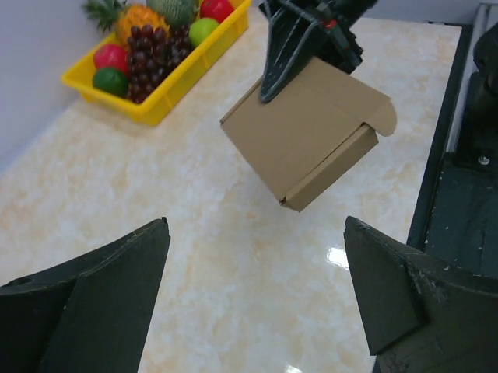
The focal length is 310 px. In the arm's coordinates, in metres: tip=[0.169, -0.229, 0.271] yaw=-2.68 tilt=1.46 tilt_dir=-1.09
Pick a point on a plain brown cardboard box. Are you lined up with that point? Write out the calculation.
Plain brown cardboard box: at (299, 140)
Spot straight below the gripper: (297, 321)
Offset right in the picture: about 0.026 m
Offset up in the picture: about 0.098 m
Picture right, in the arm's axes = (cos(yaw), sin(yaw)) = (cos(-2.68), sin(-2.68)) = (-0.895, -0.445)
Picture up, in the arm's axes = (-sin(yaw), cos(yaw)) = (0.445, -0.895)
Move = offset right * picture right + offset up * picture up = 0.026 * (-0.895, -0.445) + 0.098 * (0.445, -0.895) = (0.020, -0.099) m
Goal = tip + move = (0.169, -0.229) + (0.020, -0.099) = (0.189, -0.328) m
Length of the move = sqrt(0.020^2 + (-0.099)^2) = 0.101 m
Lined up (within 0.02 m)? 0.101 >= 0.02, so no
